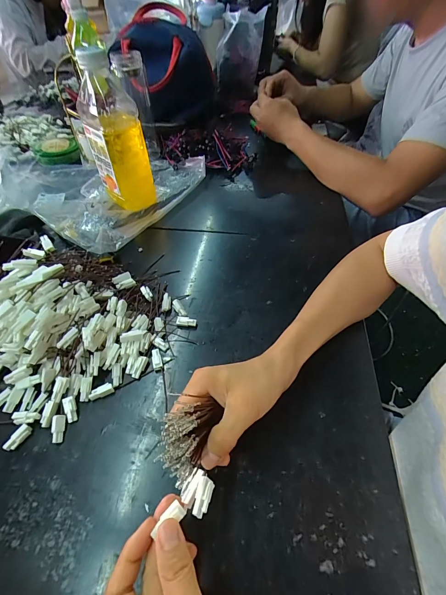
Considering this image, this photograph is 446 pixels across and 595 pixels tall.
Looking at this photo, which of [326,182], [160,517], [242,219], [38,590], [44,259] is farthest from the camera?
[326,182]

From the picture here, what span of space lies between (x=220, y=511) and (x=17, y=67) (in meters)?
2.070

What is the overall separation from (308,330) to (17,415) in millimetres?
308

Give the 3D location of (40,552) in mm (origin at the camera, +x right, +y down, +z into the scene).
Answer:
(-148, 206, 235)

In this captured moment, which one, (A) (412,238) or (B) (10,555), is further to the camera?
(A) (412,238)

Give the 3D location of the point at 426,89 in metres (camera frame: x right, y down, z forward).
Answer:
(0.373, -0.381, 0.531)

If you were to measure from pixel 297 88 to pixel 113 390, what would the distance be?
804 mm

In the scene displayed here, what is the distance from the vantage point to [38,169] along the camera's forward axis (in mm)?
646

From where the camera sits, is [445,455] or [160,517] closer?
[160,517]

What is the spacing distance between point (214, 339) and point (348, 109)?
831 millimetres

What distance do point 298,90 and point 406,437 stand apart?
78.3 centimetres

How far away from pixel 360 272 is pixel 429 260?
2.60 inches

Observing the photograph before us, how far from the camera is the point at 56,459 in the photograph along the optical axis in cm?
27.8

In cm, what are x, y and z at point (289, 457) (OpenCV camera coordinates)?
(6.2, 15.0, 27.2)

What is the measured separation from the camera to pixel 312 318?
30.6 centimetres

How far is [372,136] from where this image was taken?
1.224 m

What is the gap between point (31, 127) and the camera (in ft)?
2.529

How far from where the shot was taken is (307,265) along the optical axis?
1.456 feet

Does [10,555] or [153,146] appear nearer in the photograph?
[10,555]

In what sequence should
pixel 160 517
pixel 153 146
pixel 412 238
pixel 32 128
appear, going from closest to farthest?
pixel 160 517, pixel 412 238, pixel 153 146, pixel 32 128

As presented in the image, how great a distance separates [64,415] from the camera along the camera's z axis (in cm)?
29.6

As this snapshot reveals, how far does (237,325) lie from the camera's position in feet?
1.220

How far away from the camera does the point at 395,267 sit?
0.332 m
